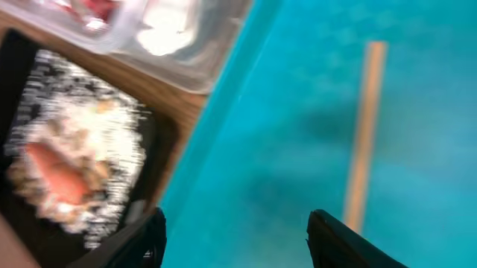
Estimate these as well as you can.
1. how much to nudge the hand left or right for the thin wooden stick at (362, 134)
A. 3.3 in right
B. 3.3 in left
A. 3.3 in right
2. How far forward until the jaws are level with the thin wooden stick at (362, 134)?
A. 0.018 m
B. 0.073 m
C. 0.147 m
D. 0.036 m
B. 0.073 m
